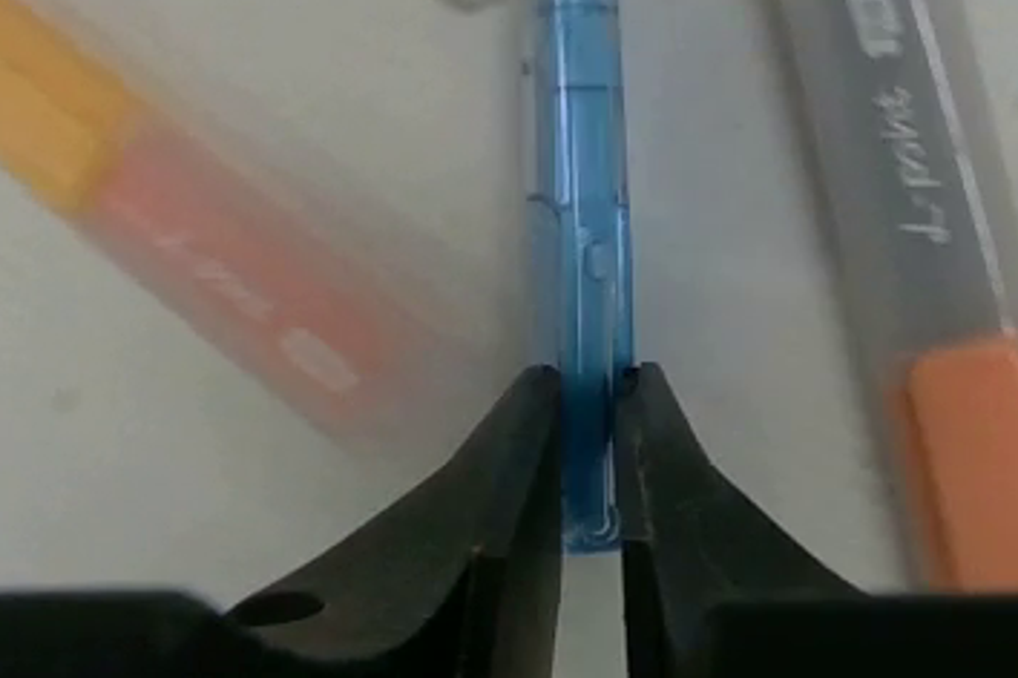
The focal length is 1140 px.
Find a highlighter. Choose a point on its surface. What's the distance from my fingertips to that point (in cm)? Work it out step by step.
Where the fingertips would meet: pixel (595, 391), depth ≈ 14.9 cm
Highlighter: pixel (959, 366), depth ≈ 15.1 cm
Ahead = object depth - fingertip depth = 15.1 - 14.9 = 0.2 cm
Right of the fingertips ≈ 4.8 cm
Down from the fingertips ≈ -0.3 cm
Total distance = √(ahead² + right² + down²) = √(0.2² + 4.8² + (-0.3)²) = 4.8 cm
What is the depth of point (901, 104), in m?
0.155
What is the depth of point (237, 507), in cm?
18.6
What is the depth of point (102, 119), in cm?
17.7
